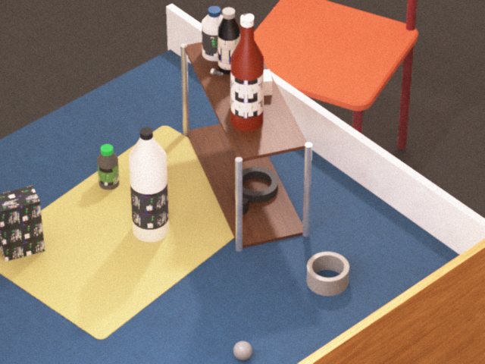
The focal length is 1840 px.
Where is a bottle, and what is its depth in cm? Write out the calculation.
Location: (148, 189)
Edges: (130, 185), (167, 183)
Span in the image = √((167 - 130)² + (185 - 183)²) = 37 px
Real span ≈ 8.5 cm
Distance = focal length · real span / span in the image = 1840 · 8.5 / 37 = 422.7 cm
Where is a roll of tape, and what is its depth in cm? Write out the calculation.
Location: (327, 283)
Edges: (307, 273), (348, 273)
Span in the image = 348 - 307 = 41 px
Real span ≈ 9.7 cm
Distance = focal length · real span / span in the image = 1840 · 9.7 / 41 = 435.3 cm
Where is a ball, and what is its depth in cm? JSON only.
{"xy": [242, 350], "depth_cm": 411.7}
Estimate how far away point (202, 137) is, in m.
4.709
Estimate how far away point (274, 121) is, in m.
4.327
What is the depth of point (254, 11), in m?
6.300
